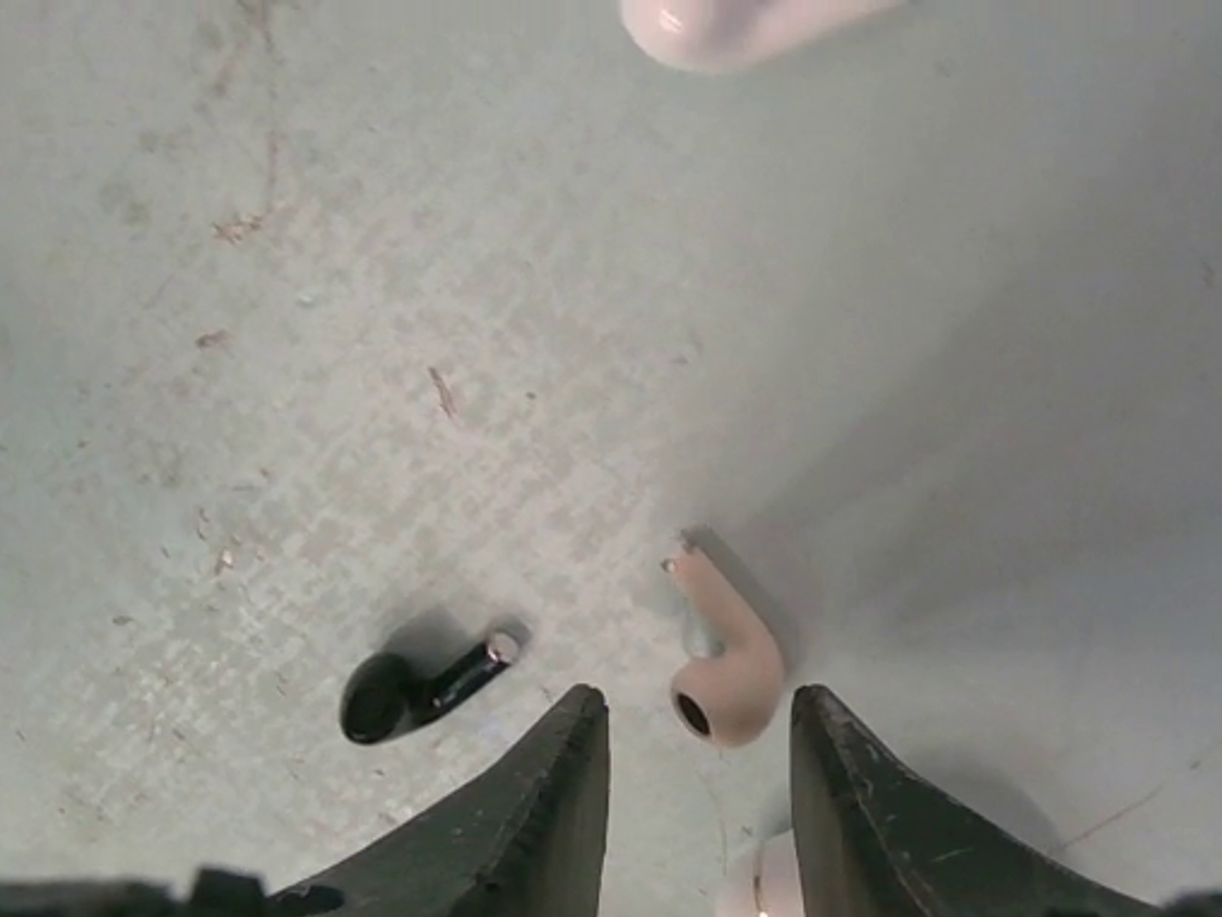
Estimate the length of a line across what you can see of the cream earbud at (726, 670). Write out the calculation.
True size ~ 2.5 cm
Opposite edges: (721, 574), (731, 747)
Size in pixels = sqrt((731 - 721)**2 + (747 - 574)**2) = 173 px
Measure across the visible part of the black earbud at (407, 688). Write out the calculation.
True size ~ 3.2 cm
Opposite edges: (341, 710), (519, 651)
Size in pixels = sqrt((519 - 341)**2 + (710 - 651)**2) = 188 px
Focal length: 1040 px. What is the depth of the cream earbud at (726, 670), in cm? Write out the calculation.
Distance = focal length * true size / size in pixels = 1040 * 2.5 / 173 = 15.0 cm
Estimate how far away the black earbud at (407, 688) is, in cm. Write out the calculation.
Distance = focal length * true size / size in pixels = 1040 * 3.2 / 188 = 17.7 cm
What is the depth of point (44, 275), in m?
0.155
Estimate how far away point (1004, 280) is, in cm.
12.6
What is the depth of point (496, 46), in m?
0.126
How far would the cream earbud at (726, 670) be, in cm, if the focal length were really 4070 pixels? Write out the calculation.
Distance = focal length * true size / size in pixels = 4070 * 2.5 / 173 = 58.8 cm
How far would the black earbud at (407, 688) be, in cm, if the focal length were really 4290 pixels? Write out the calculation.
Distance = focal length * true size / size in pixels = 4290 * 3.2 / 188 = 73.0 cm
